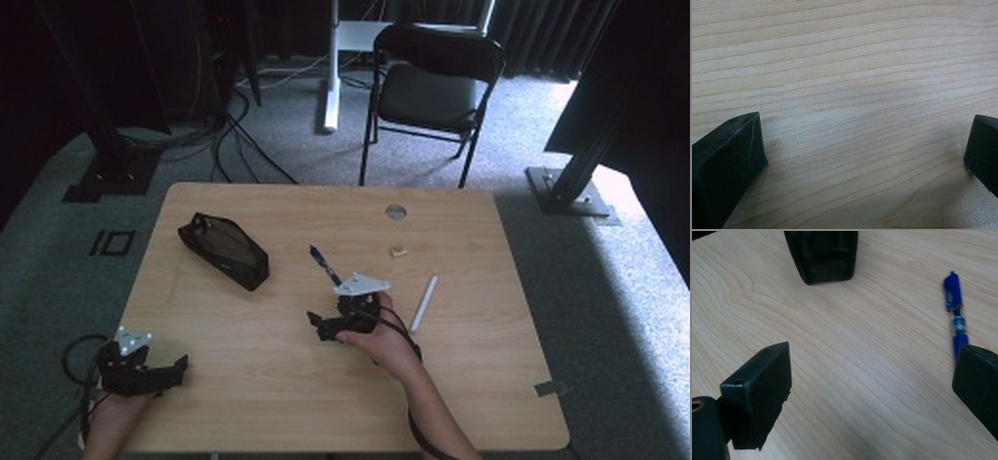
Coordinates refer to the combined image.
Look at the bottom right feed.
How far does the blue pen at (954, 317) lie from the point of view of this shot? About 7.1 inches
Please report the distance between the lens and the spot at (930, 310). About 7.8 inches
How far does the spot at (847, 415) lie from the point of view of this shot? About 5.7 inches
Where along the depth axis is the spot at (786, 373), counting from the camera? About 3.6 inches
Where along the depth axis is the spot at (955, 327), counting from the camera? About 6.8 inches
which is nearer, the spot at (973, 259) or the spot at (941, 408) The spot at (941, 408)
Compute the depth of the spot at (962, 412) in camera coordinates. About 5.4 inches
